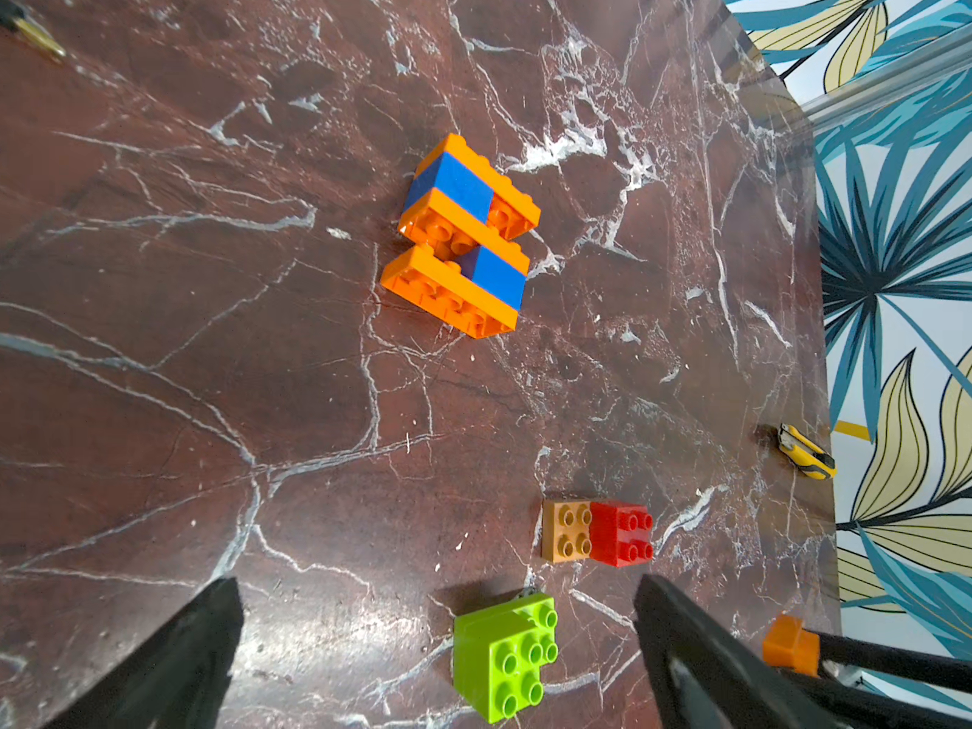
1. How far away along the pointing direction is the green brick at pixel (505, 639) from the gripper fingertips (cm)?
5.3
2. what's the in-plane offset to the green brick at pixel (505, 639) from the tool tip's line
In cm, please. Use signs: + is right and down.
[3.2, 10.4]
